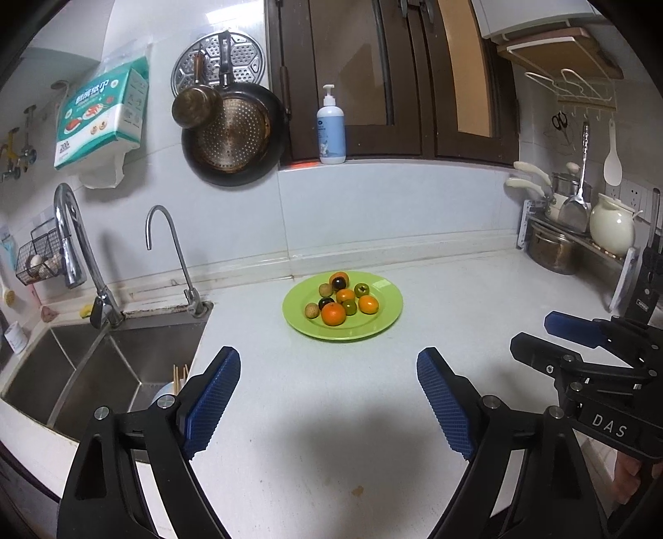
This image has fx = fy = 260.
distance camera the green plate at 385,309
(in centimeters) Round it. 44 cm from the camera.
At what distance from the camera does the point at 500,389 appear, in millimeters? About 268 mm.
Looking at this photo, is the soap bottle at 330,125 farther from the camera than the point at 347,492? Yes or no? yes
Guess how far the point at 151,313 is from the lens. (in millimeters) 518 mm.
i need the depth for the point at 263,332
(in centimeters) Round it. Looks like 43 cm.
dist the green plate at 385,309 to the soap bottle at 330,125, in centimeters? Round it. Looks like 39 cm.
